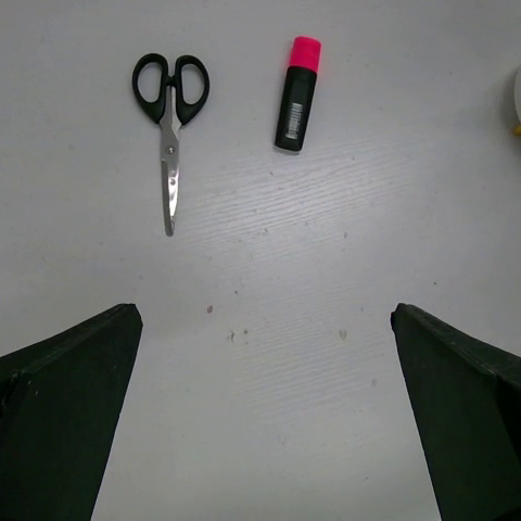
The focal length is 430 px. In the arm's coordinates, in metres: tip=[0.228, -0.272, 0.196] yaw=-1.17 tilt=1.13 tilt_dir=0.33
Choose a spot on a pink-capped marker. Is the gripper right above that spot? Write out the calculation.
Pink-capped marker: pixel (303, 71)
Where the gripper would land: (238, 344)
Error right in the image ~ 0.050 m
Error up in the image ~ 0.233 m
Image right, in the arm's axes = (cos(yaw), sin(yaw)) = (cos(-1.17), sin(-1.17)) = (0.390, -0.921)
Image up, in the arm's axes = (-sin(yaw), cos(yaw)) = (0.921, 0.390)
Move = error right * image right + error up * image up = 0.050 * (0.390, -0.921) + 0.233 * (0.921, 0.390) = (0.234, 0.045) m
New position = tip + move = (0.228, -0.272) + (0.234, 0.045) = (0.462, -0.227) m
Distance to move = sqrt(0.234**2 + 0.045**2) = 0.238 m
Lined up (within 0.02 m)? 0.238 >= 0.02, so no
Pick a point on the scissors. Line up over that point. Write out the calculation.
Scissors: pixel (169, 102)
Where the gripper would land: (238, 344)
Error right in the image ~ -0.063 m
Error up in the image ~ 0.198 m
Image right, in the arm's axes = (cos(yaw), sin(yaw)) = (cos(-1.17), sin(-1.17)) = (0.390, -0.921)
Image up, in the arm's axes = (-sin(yaw), cos(yaw)) = (0.921, 0.390)
Move = error right * image right + error up * image up = -0.063 * (0.390, -0.921) + 0.198 * (0.921, 0.390) = (0.158, 0.135) m
New position = tip + move = (0.228, -0.272) + (0.158, 0.135) = (0.386, -0.137) m
Distance to move = sqrt(0.158**2 + 0.135**2) = 0.208 m
Lined up before the move (within 0.02 m)? 0.208 >= 0.02, so no
